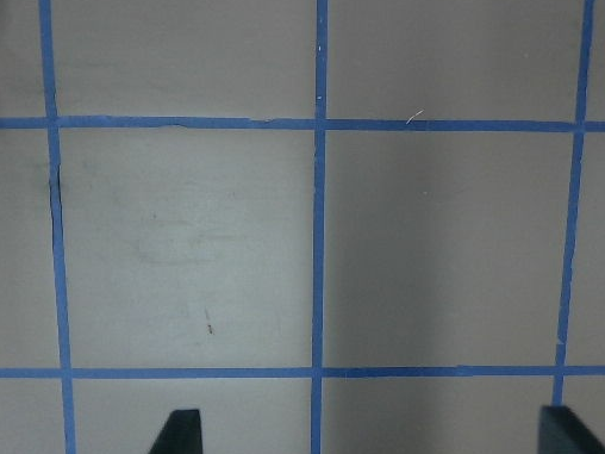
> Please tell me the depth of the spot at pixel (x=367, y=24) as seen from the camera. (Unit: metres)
Approximately 0.49 m.
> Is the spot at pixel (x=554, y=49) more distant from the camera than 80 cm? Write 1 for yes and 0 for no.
0
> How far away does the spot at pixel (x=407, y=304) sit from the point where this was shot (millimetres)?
I'd estimate 528 mm.
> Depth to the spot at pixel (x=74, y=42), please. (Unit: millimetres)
That's 492 mm.
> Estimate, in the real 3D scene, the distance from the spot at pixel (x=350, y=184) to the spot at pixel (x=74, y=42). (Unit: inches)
It's about 11 in.
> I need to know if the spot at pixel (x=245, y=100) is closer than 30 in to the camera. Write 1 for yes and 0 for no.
1
